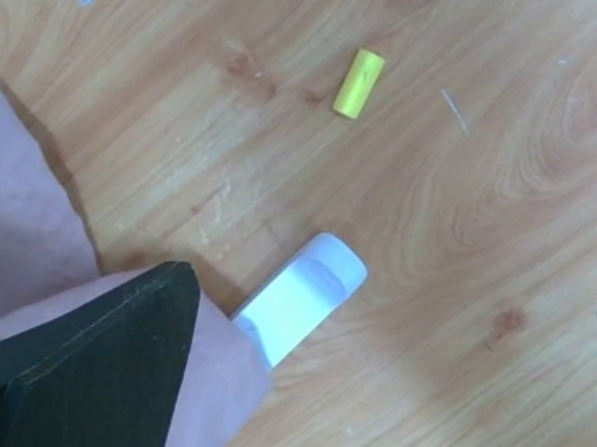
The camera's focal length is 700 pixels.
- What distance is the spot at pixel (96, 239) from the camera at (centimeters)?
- Somewhere near 34.9 cm.
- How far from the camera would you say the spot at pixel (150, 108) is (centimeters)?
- 33.5 cm.
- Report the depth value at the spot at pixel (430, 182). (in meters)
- The depth is 0.324 m.
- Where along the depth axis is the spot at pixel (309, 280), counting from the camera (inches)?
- 12.5 in, roughly.
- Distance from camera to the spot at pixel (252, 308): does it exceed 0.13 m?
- Yes
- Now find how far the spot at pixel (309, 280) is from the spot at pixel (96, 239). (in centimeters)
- Somewhere around 10.7 cm.
